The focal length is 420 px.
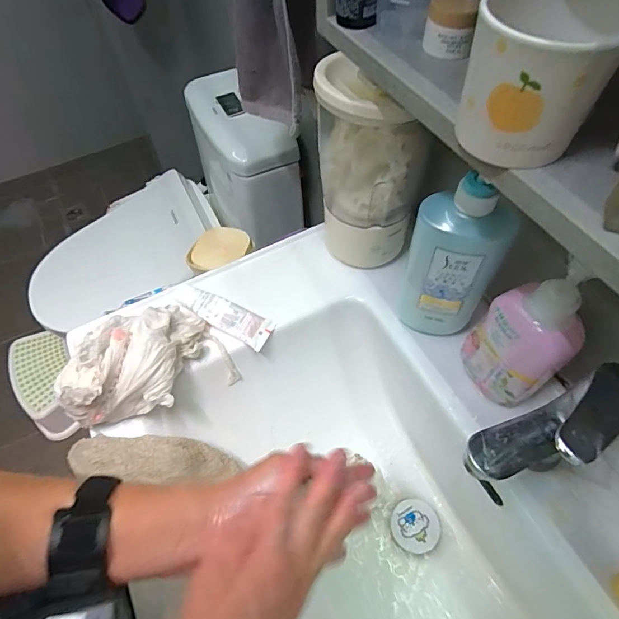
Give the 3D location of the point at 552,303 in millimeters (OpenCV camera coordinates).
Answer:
(210, -5, 367)

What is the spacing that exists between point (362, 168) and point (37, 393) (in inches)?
49.52

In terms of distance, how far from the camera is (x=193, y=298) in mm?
558

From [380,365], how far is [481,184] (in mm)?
318

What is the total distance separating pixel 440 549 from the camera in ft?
1.791

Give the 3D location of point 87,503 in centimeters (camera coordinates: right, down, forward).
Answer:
(-15.5, 13.5, 29.5)

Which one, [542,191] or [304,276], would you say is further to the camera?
[304,276]

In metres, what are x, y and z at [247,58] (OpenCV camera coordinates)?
(-0.091, -0.365, 0.617)

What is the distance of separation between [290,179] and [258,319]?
0.600m

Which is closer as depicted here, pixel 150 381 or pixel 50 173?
pixel 150 381

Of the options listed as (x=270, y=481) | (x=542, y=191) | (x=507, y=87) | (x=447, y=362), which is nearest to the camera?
(x=507, y=87)

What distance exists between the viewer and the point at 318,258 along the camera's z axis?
612 mm

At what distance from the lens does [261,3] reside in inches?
21.24

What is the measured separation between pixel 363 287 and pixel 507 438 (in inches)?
12.45

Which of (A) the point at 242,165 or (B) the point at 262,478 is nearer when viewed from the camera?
(B) the point at 262,478

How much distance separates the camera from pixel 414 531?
1.784 ft

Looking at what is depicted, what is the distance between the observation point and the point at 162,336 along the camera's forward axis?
490 millimetres

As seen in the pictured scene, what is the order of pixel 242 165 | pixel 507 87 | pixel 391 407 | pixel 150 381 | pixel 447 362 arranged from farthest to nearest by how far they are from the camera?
pixel 242 165, pixel 391 407, pixel 447 362, pixel 150 381, pixel 507 87

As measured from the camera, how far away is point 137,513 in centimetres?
30.2

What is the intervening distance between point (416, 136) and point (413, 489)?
0.459 m

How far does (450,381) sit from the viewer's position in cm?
53.2

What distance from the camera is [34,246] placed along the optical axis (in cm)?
182.4

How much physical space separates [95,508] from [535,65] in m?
0.372
